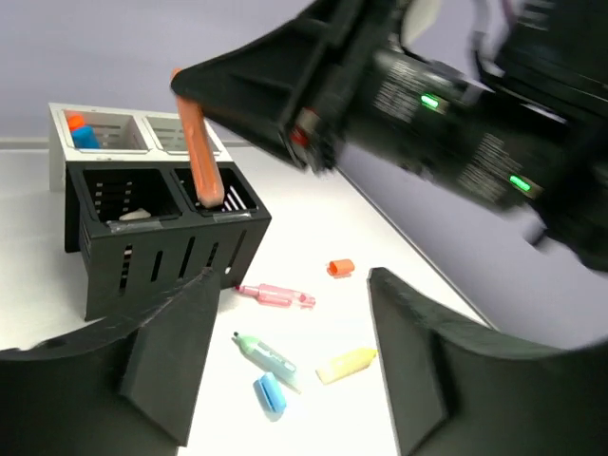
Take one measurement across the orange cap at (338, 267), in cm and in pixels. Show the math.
Physical span ≈ 4.6 cm
Opposite edges: (327, 270), (354, 265)
Span in the image = √((354 - 327)² + (270 - 265)²) = 27 px
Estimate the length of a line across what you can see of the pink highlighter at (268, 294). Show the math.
Physical span ≈ 11.4 cm
Opposite edges: (235, 289), (315, 302)
Span in the image = √((315 - 235)² + (302 - 289)²) = 81 px
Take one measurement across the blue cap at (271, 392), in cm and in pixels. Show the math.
Physical span ≈ 4.2 cm
Opposite edges: (262, 375), (281, 411)
Span in the image = √((281 - 262)² + (411 - 375)²) = 41 px
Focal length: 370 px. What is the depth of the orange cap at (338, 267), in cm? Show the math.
Distance = focal length · physical span / span in the image = 370 · 4.6 / 27 = 63.0 cm
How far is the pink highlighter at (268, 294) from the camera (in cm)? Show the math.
Distance = focal length · physical span / span in the image = 370 · 11.4 / 81 = 52.1 cm
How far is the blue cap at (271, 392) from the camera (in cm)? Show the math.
Distance = focal length · physical span / span in the image = 370 · 4.2 / 41 = 37.9 cm
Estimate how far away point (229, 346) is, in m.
0.433
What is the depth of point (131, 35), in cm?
54.7
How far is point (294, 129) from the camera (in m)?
0.199
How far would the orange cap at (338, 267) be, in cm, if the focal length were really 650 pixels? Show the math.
Distance = focal length · physical span / span in the image = 650 · 4.6 / 27 = 110.7 cm
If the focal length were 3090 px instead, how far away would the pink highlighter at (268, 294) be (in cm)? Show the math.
Distance = focal length · physical span / span in the image = 3090 · 11.4 / 81 = 434.9 cm
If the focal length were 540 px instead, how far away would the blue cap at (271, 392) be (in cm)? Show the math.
Distance = focal length · physical span / span in the image = 540 · 4.2 / 41 = 55.3 cm
